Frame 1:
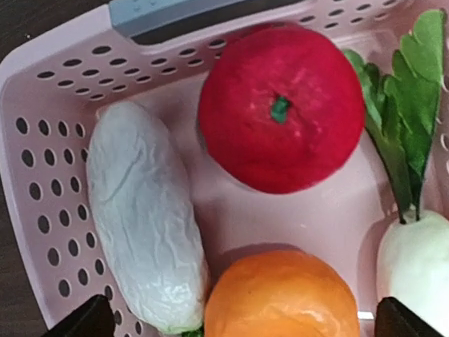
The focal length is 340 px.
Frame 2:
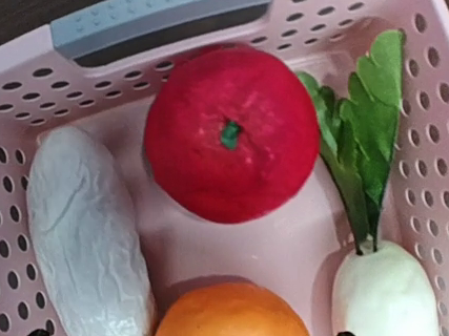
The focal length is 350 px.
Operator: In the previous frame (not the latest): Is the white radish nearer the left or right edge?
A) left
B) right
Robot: A
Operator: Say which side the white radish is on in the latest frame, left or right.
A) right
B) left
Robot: B
